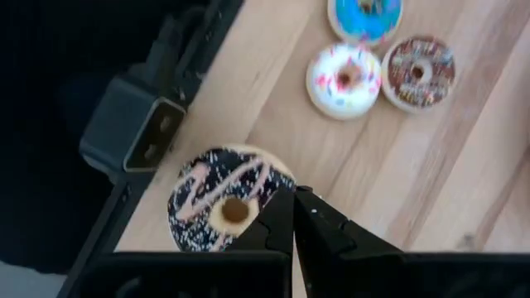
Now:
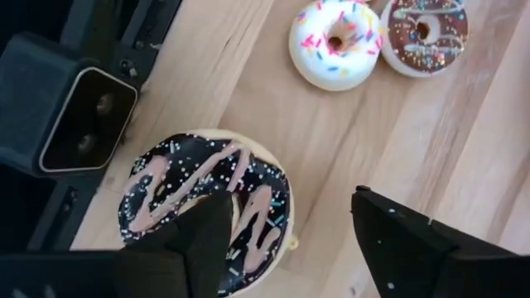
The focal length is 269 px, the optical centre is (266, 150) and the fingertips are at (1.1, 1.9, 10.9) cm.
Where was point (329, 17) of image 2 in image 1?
[339, 61]
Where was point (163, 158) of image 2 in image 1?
[204, 165]
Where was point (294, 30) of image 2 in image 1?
[310, 69]
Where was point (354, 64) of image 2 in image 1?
[358, 98]
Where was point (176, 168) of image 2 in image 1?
[214, 173]
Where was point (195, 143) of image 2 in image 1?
[229, 155]
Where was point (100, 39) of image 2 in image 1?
[166, 75]
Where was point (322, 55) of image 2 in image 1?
[332, 90]
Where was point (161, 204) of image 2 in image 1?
[200, 201]
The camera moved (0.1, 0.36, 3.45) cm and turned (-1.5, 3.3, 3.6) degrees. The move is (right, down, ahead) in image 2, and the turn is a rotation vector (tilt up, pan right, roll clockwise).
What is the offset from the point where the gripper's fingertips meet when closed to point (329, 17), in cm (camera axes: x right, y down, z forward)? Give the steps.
Match in image 1: (339, 61)
Lens distortion: small
Without the rotation = (339, 61) rotated by (1.5, -3.3, -3.6) degrees = (317, 50)
Parallax in y = 50 - 17 = 33 px
Pixels from centre = 50 - 150 = -100 px
Depth = (focal length * move down - pixels from centre * move ahead) / parallax = (269 * 0.36 - (-100) * 3.45) / 33 = (96.84 - (-345)) / 33 = 441.84 / 33 = 13.4 cm
Right of the camera = (x - centre x) * depth / focal length = (329 - 266) * 13.4 / 269 = 3.1 cm
Down from the camera = (y - centre y) * depth / focal length = (17 - 150) * 13.4 / 269 = -6.6 cm
Offset = (right, down, depth) - fingertips = (3.1, -6.6, 13.4) - (1.1, 1.9, 10.9) = (2.0, -8.5, 2.5) cm
Between the fingers? no
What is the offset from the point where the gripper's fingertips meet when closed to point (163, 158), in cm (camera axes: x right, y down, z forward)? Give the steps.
Match in image 1: (204, 165)
Lens distortion: small
Without the rotation = (204, 165) rotated by (1.5, -3.3, -3.6) degrees = (188, 163)
Parallax in x = 188 - 163 = 25 px
Pixels from centre = 188 - 266 = -78 px
Depth = (focal length * move right - pixels from centre * move ahead) / parallax = (269 * 0.1 - (-78) * 3.45) / 25 = (26.9 - (-269.1)) / 25 = 296 / 25 = 11.8 cm
Right of the camera = (x - centre x) * depth / focal length = (163 - 266) * 11.8 / 269 = -4.5 cm
Down from the camera = (y - centre y) * depth / focal length = (158 - 150) * 11.8 / 269 = 0.4 cm
Offset = (right, down, depth) - fingertips = (-4.5, 0.4, 11.8) - (1.1, 1.9, 10.9) = (-5.6, -1.5, 0.9) cm
Between the fingers? no
